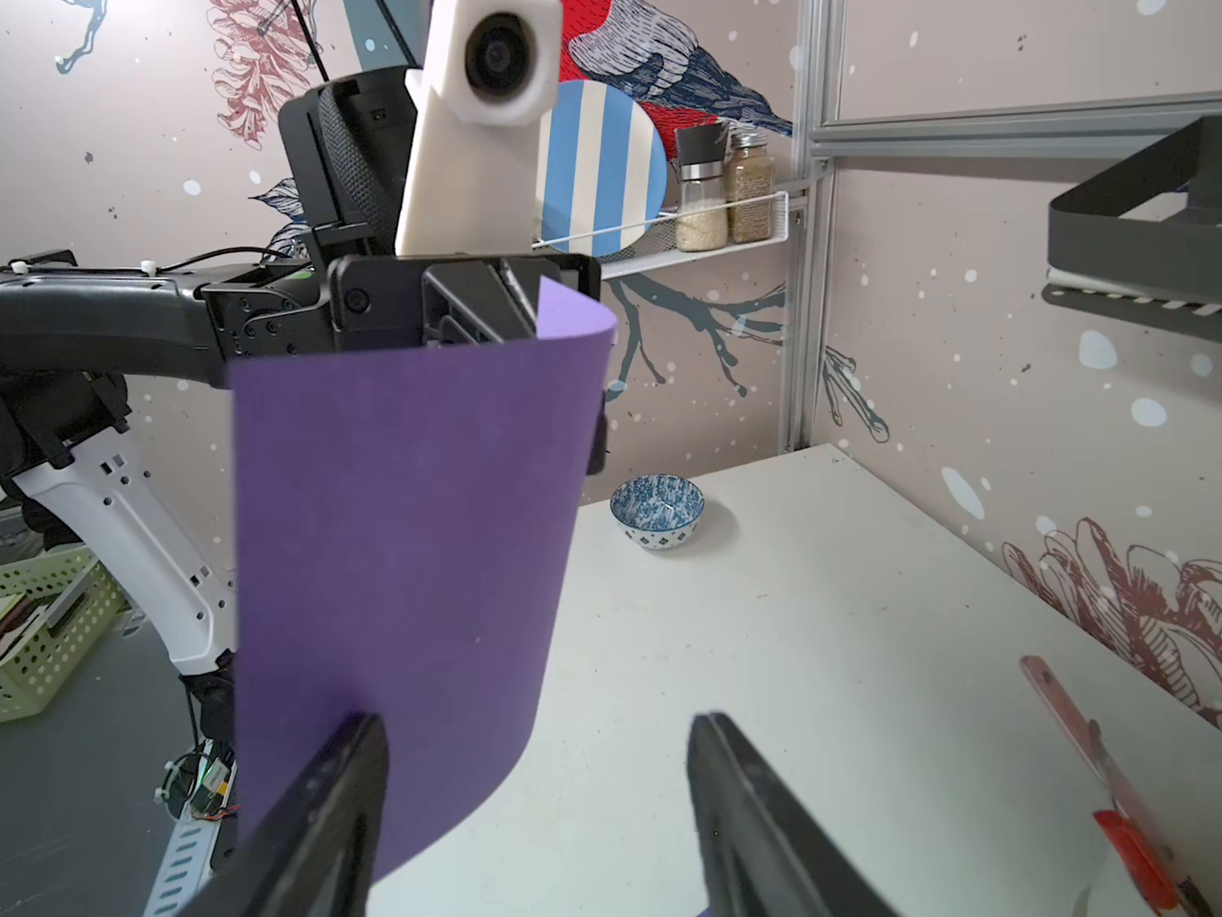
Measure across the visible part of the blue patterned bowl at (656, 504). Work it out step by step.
Real size ≈ 11.1 cm
Opposite edges: (624, 529), (697, 487)
Apparent size = √((697 - 624)² + (529 - 487)²) = 84 px
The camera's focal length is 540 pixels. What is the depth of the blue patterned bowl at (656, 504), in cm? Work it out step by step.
Distance from the camera = focal length · real size / apparent size = 540 · 11.1 / 84 = 71.4 cm
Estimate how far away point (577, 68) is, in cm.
64.9
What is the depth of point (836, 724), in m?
0.478
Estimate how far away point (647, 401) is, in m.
0.844
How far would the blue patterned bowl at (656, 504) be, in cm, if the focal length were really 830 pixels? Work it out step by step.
Distance from the camera = focal length · real size / apparent size = 830 · 11.1 / 84 = 109.7 cm
